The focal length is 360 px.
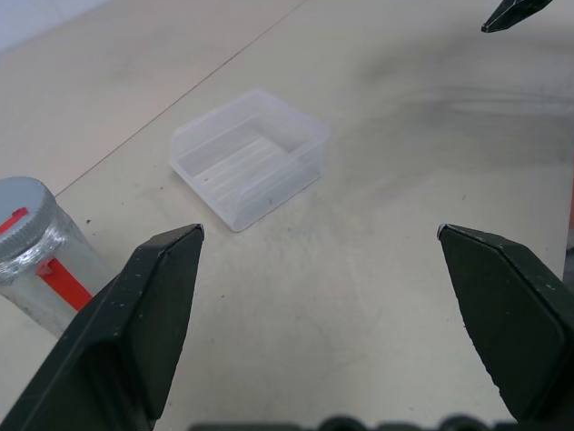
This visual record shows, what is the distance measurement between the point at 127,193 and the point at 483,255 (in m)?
0.31

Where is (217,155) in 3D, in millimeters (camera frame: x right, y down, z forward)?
(-67, -57, 345)

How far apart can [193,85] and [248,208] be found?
0.23 metres

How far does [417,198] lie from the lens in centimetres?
29.3

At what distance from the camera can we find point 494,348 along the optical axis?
0.08 m

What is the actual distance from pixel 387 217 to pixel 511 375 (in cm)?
21.8

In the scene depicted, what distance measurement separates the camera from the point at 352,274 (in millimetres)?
256

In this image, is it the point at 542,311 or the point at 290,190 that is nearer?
the point at 542,311

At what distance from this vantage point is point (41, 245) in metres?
0.16

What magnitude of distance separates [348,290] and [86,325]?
207mm

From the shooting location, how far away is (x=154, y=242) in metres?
0.08

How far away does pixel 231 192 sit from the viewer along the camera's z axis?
31.2cm

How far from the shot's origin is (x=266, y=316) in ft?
0.80

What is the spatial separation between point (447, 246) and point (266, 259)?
18.3 centimetres

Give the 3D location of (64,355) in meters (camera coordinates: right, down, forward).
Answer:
(-0.036, 0.022, 0.057)

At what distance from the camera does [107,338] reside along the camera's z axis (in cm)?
5.7

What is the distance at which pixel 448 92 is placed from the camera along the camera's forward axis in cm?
37.8

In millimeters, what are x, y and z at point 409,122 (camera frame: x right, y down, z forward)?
(122, -93, 354)

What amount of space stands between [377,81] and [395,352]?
301 millimetres

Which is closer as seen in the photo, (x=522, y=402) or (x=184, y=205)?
(x=522, y=402)

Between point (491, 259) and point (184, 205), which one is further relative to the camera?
point (184, 205)
